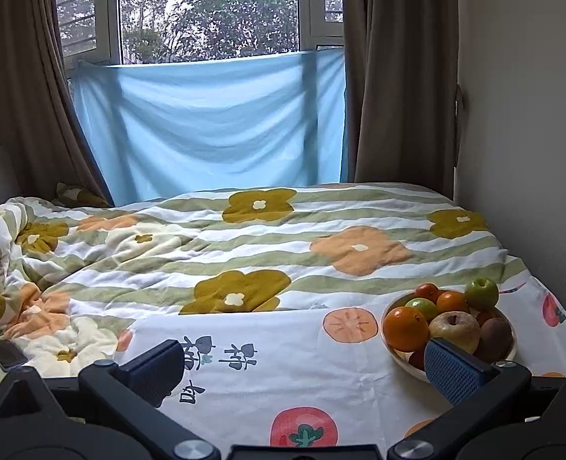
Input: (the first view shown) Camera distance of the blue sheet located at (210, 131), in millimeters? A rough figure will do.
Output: About 1720 millimetres
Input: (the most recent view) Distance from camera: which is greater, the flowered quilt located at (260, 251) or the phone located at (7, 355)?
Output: The flowered quilt
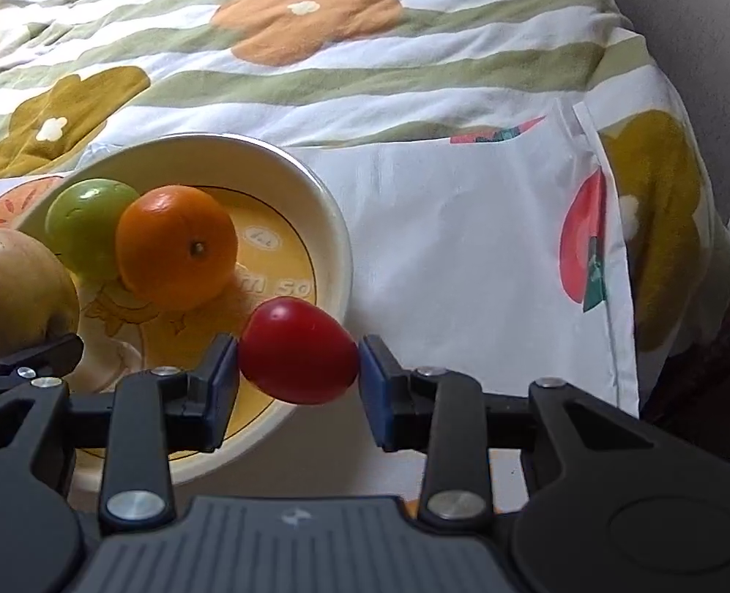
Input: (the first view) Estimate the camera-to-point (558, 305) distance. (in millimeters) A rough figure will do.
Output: About 483 millimetres
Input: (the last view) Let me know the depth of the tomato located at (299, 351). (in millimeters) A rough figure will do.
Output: About 135 millimetres
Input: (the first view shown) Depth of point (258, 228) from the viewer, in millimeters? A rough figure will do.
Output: About 1265 millimetres
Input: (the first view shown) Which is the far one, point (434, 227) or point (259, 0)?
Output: Point (259, 0)
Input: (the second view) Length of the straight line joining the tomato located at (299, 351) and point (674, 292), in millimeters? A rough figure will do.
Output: About 476 millimetres
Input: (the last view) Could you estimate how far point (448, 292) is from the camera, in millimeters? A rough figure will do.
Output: About 261 millimetres
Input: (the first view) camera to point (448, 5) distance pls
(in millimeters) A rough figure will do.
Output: About 1324 millimetres
